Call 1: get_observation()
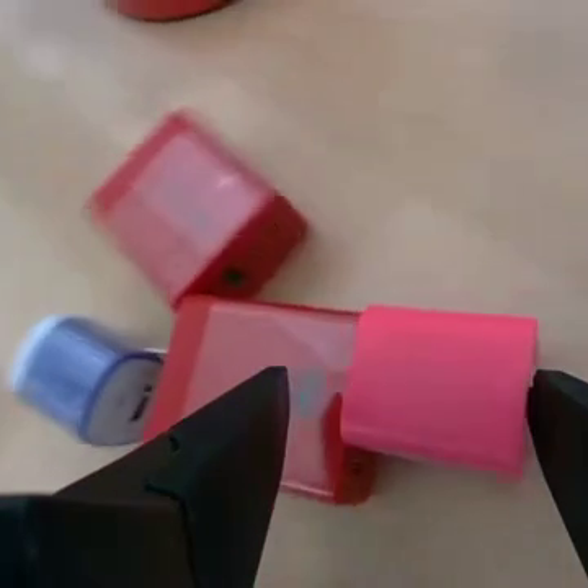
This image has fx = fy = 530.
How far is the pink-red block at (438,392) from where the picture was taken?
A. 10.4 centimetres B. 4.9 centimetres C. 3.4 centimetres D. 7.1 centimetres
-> A
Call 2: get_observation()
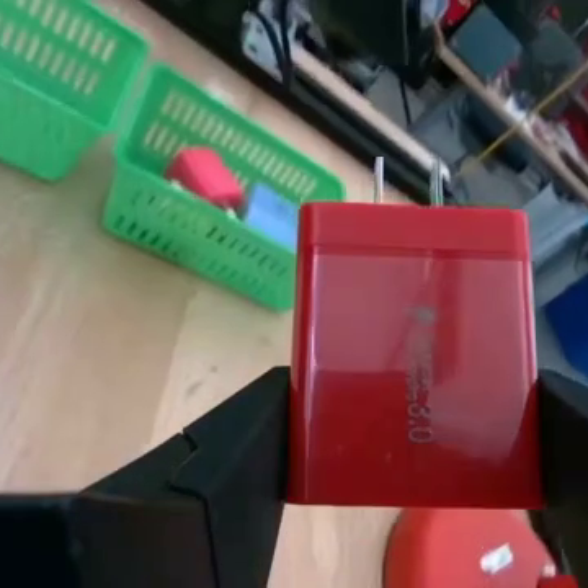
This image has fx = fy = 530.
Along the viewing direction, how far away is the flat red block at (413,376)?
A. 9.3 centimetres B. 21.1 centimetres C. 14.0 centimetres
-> A
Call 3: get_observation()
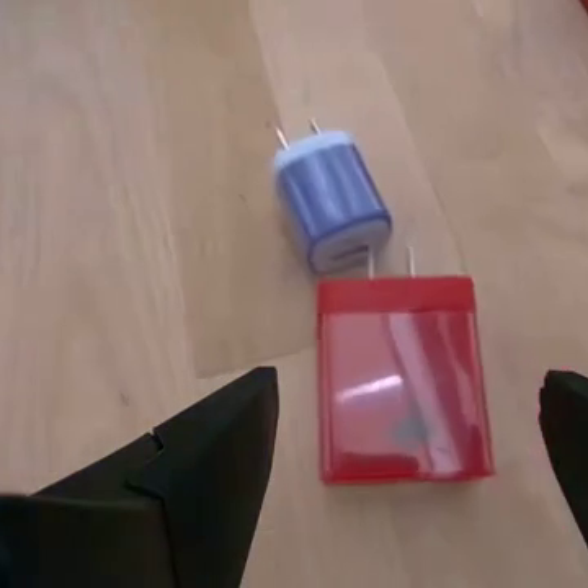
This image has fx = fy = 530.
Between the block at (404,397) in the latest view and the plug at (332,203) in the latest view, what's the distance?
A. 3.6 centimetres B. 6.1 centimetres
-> B
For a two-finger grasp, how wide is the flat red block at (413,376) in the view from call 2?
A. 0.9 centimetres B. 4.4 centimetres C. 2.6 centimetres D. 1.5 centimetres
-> B
